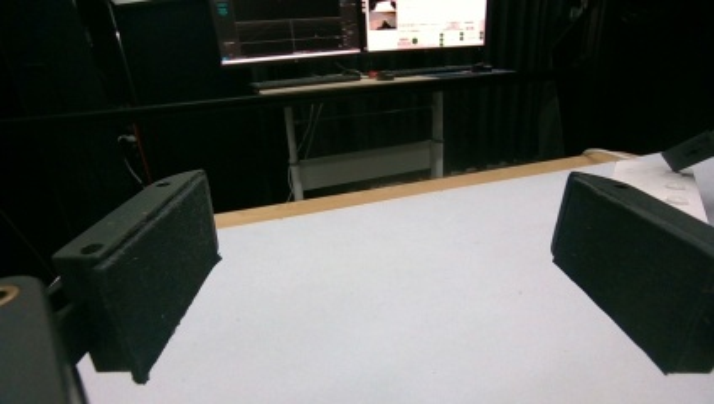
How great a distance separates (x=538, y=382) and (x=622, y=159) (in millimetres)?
541

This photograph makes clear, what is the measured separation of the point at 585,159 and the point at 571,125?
2.631 ft

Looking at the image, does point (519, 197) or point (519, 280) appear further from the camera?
point (519, 197)

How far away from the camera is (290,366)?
216 millimetres

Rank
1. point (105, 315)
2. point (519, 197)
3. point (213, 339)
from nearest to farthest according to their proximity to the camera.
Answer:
point (105, 315) → point (213, 339) → point (519, 197)

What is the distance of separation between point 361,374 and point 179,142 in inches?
81.55

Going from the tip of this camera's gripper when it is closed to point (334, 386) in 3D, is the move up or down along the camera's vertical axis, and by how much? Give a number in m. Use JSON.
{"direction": "down", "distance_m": 0.099}

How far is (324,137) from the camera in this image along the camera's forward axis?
2140 mm

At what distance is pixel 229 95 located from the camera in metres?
1.932

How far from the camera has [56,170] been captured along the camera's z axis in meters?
1.299

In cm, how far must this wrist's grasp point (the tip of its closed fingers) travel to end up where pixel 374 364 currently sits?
13.8

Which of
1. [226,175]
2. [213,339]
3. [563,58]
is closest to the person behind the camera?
[213,339]

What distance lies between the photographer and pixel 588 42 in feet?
3.855

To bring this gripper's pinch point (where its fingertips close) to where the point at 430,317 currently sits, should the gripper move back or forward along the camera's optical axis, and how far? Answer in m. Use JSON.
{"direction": "forward", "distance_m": 0.137}

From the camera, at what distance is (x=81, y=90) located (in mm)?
1225

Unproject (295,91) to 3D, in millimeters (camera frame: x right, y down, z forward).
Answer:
(-211, -379, 1252)

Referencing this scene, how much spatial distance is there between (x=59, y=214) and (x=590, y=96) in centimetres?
192.0

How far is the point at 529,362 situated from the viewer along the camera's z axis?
0.672ft

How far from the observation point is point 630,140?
1.181m

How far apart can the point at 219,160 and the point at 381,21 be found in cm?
113.6

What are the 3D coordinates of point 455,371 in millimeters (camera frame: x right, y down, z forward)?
(55, 95, 204)

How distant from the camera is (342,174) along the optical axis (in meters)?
2.011

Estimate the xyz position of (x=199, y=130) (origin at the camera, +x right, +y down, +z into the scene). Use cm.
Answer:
(-86.2, -39.3, 199.1)

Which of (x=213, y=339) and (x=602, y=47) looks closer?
(x=213, y=339)

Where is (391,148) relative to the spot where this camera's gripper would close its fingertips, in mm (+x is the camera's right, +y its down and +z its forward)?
(182, -300, 1938)

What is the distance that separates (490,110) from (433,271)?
93.57 inches

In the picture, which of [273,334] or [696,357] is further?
[273,334]
